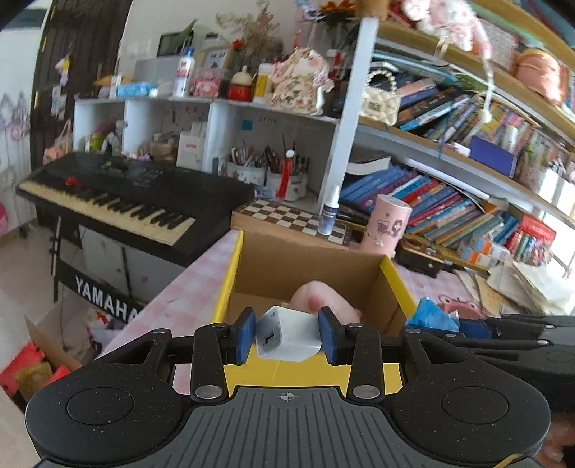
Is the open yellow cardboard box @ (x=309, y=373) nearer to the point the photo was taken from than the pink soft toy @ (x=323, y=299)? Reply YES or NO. YES
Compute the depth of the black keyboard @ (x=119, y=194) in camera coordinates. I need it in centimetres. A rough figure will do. 61 centimetres
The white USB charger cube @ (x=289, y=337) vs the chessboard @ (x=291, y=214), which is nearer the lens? the white USB charger cube
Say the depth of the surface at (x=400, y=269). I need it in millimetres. 618 millimetres
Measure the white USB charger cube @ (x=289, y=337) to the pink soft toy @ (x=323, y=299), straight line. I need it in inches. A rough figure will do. 9 inches
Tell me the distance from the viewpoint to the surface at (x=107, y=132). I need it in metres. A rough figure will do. 0.92 metres
